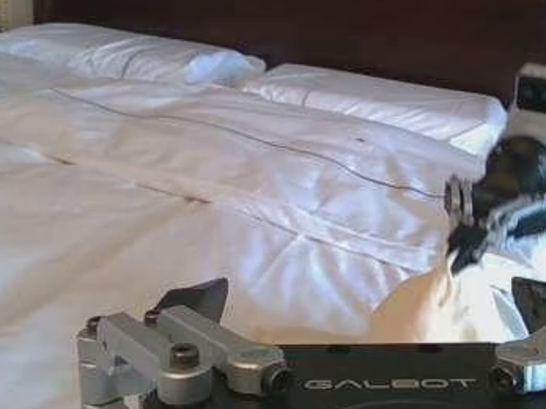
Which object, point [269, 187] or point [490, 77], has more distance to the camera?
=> Point [490, 77] is more distant.
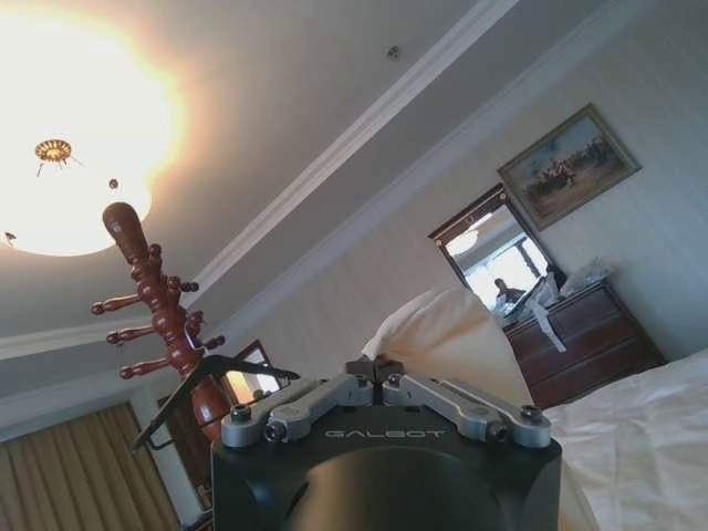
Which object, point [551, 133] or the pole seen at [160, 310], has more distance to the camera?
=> Point [551, 133] is more distant.
